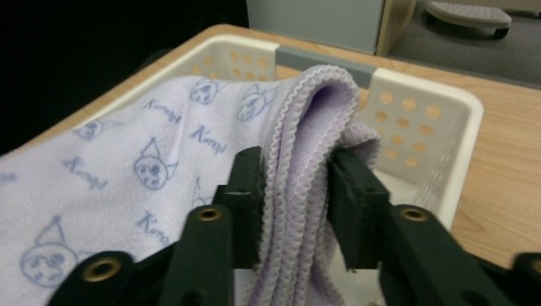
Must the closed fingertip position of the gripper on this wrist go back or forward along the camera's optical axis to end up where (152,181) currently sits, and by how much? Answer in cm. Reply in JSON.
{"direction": "forward", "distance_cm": 2.2}

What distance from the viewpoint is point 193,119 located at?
155 millimetres

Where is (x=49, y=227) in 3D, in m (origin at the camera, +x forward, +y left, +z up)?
(0.106, 0.085, -0.029)

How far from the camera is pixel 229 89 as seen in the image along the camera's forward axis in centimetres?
15.5

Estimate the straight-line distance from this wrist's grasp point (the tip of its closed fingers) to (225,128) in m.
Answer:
0.045

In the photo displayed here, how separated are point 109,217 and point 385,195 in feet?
0.355

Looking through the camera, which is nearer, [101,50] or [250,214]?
[250,214]

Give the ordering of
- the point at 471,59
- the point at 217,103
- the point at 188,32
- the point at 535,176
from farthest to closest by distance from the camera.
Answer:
1. the point at 471,59
2. the point at 188,32
3. the point at 535,176
4. the point at 217,103

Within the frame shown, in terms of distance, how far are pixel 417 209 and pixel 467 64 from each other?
1.540 m

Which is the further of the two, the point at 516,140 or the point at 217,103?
the point at 516,140

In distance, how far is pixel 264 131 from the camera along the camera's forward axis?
0.324ft

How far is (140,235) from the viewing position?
117mm

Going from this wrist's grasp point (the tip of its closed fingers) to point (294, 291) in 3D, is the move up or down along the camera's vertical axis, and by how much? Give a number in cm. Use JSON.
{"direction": "down", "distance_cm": 3.8}

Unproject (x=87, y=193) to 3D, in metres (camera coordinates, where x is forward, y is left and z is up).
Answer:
(0.118, 0.078, -0.017)

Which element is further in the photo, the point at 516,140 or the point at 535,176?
the point at 516,140

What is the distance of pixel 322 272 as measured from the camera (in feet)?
0.302

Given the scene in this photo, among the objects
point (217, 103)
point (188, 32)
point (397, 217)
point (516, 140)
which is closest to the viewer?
point (397, 217)

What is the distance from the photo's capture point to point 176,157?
14.4 centimetres

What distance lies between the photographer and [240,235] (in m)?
0.075

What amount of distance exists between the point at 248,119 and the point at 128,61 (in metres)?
1.088

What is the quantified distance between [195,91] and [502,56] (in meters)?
1.626

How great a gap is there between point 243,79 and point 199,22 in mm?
1071

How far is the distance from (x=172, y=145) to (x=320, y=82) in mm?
94

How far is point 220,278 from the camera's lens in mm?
49

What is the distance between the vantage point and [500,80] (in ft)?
3.840

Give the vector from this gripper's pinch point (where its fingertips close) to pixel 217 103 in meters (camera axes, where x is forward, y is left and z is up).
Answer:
(0.041, 0.038, 0.034)

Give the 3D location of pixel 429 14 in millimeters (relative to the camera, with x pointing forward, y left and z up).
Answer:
(1602, -928, 804)
